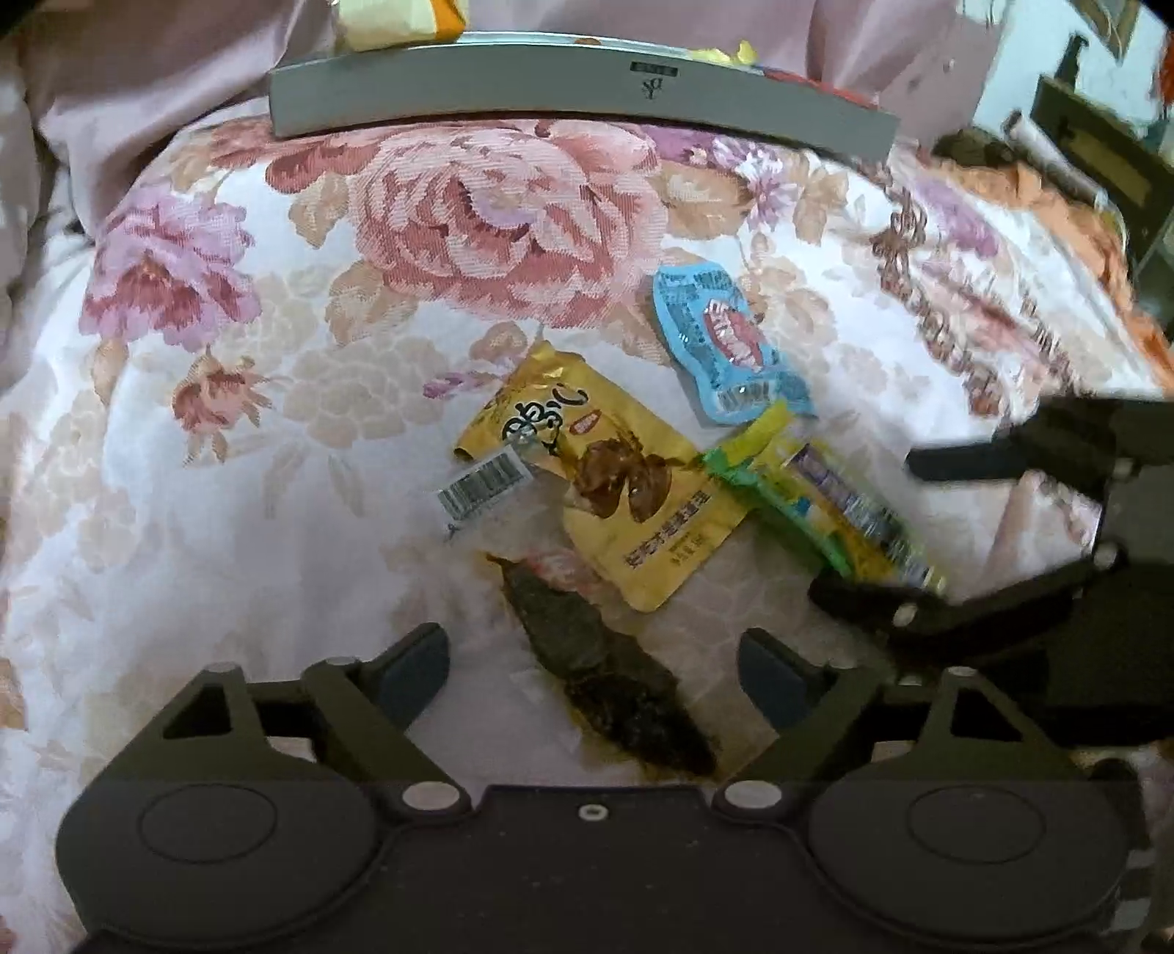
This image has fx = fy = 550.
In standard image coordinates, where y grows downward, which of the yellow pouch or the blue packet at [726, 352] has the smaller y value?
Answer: the blue packet
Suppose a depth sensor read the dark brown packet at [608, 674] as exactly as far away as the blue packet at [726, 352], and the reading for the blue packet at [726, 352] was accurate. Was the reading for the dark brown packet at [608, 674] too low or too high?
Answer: too high
